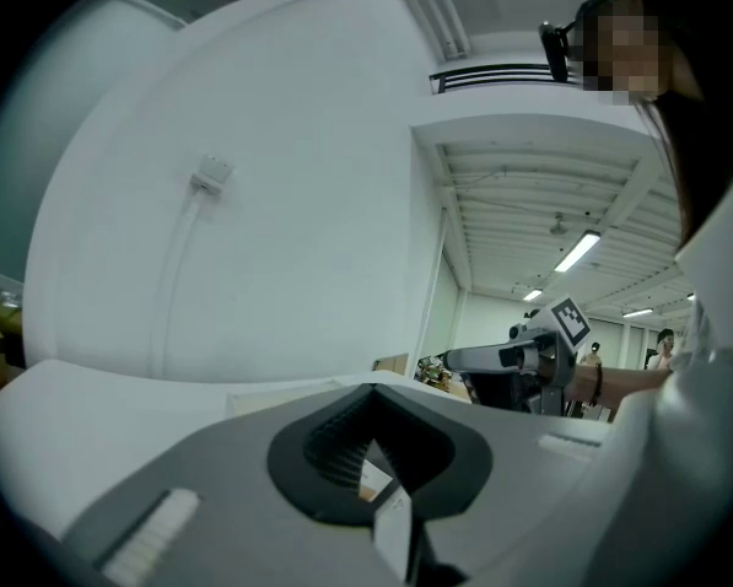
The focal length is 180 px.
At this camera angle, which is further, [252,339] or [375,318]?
[375,318]

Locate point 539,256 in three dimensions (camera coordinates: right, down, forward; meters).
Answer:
(3.074, -0.663, 2.519)

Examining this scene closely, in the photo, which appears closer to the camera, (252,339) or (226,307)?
(226,307)

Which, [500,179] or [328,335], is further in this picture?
[500,179]

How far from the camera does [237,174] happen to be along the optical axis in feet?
1.30

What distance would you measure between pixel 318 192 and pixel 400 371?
1508mm

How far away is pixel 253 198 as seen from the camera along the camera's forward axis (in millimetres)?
451

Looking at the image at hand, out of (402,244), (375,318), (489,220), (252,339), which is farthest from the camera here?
(489,220)

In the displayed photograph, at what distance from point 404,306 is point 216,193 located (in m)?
1.36

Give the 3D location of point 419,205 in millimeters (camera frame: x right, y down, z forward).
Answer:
(437, -733, 1418)

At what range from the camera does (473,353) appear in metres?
0.18

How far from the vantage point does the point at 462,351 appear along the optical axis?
0.18 m

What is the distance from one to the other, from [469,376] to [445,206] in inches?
91.23

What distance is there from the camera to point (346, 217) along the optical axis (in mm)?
775

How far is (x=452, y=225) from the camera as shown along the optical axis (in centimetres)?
234.9

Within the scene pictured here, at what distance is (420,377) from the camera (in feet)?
8.06

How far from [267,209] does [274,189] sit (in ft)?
0.23

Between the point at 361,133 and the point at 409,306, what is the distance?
4.210 ft

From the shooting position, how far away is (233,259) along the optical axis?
44.4cm

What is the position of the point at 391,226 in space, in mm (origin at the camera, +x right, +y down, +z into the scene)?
(151, -415, 1098)

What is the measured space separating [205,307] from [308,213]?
44.5 cm

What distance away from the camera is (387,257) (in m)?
1.11

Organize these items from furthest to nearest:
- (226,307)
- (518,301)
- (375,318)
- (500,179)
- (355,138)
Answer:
(518,301), (500,179), (375,318), (355,138), (226,307)
